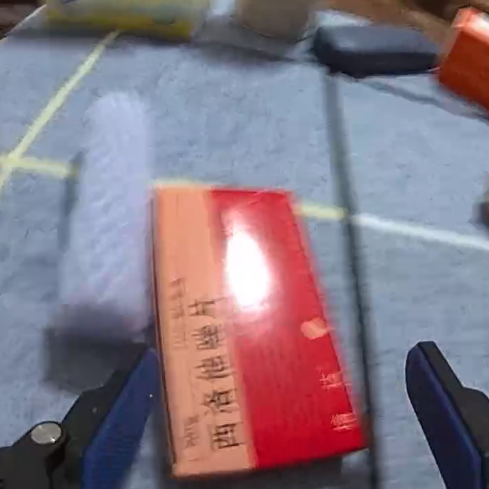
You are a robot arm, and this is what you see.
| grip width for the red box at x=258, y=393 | 57 millimetres |
